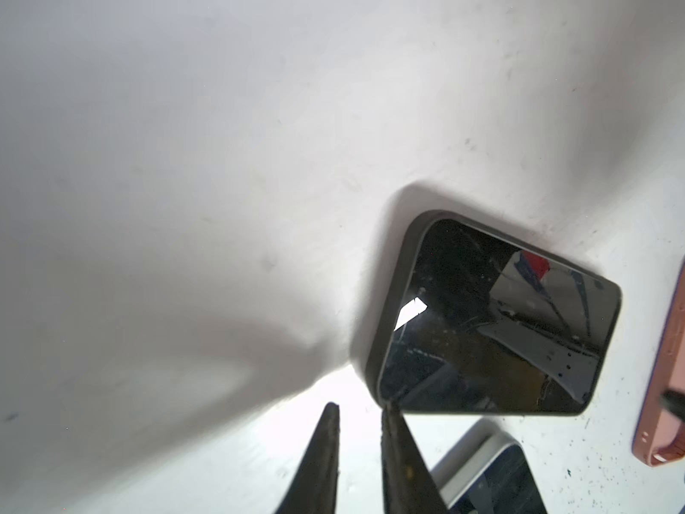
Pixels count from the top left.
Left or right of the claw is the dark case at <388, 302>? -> Right
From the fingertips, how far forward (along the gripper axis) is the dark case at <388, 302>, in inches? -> 1.1 inches
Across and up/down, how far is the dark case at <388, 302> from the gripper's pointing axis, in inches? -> Right: 0.5 inches and up: 0.9 inches
